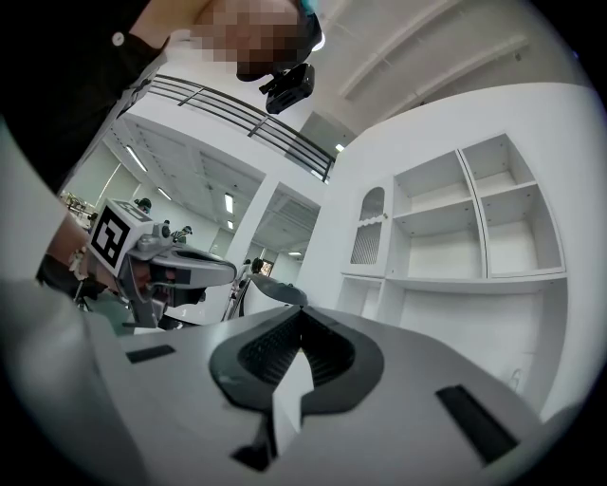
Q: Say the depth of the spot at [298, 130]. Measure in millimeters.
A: The depth of the spot at [298, 130] is 2694 millimeters.
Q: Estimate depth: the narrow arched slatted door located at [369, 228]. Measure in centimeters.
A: The narrow arched slatted door located at [369, 228] is at a depth of 80 centimeters.
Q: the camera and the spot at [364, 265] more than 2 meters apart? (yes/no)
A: No
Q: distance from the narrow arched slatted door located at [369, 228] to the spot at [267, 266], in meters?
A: The distance separating the narrow arched slatted door located at [369, 228] and the spot at [267, 266] is roughly 5.49 meters.
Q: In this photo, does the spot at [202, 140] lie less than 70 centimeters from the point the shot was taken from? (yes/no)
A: No
